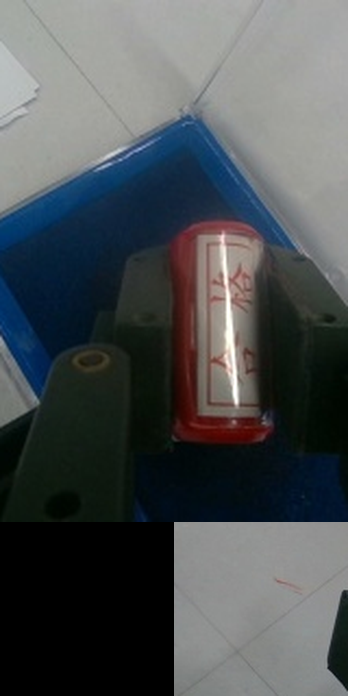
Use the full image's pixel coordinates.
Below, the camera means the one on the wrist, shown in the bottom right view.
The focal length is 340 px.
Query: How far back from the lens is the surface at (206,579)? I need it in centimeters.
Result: 15.2
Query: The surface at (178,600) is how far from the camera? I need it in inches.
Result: 5.6
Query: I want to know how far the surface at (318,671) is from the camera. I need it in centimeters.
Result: 14.2
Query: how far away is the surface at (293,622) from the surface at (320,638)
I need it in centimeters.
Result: 1.3
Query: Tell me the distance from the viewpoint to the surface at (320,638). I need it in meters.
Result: 0.150
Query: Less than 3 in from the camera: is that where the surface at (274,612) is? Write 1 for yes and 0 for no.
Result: 0
